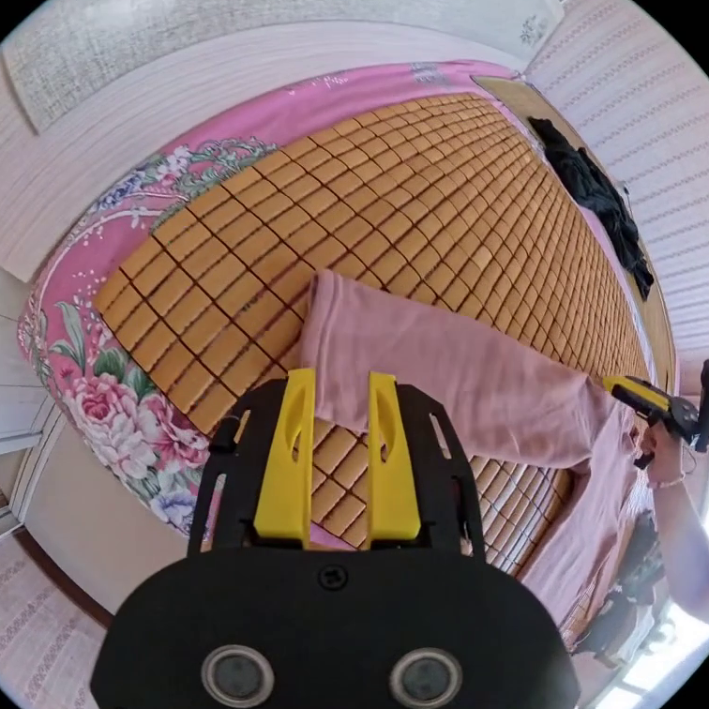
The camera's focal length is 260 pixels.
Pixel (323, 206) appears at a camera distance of 8.5in.
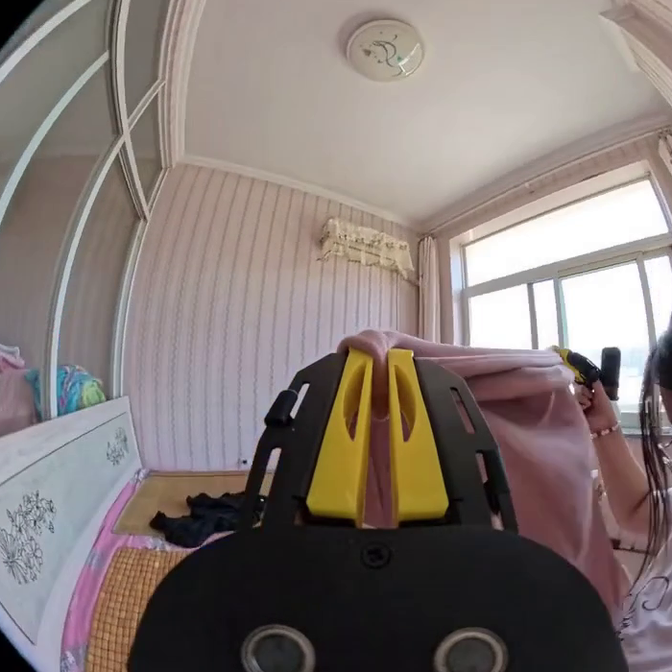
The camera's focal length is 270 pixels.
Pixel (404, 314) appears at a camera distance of 104.5in.
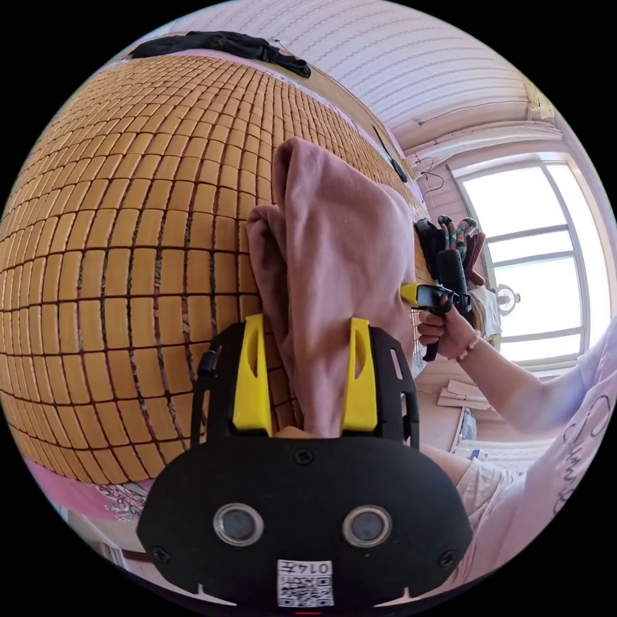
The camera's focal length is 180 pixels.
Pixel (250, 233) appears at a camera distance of 5.8in.
